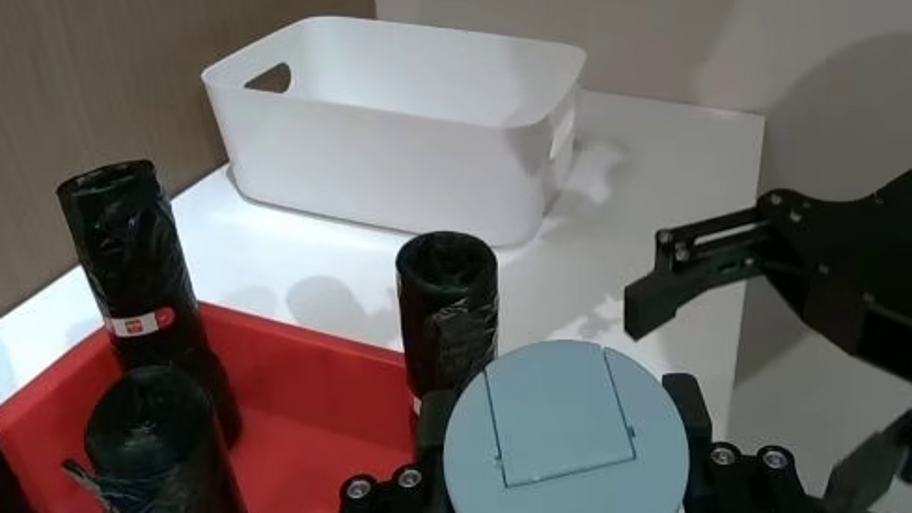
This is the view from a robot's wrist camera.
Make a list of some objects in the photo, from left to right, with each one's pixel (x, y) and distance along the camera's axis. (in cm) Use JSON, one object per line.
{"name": "black plastic bag roll", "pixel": [120, 219], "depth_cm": 35.0}
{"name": "white plastic bin", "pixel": [409, 127], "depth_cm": 54.7}
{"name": "black plastic bag roll", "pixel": [446, 280], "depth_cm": 29.9}

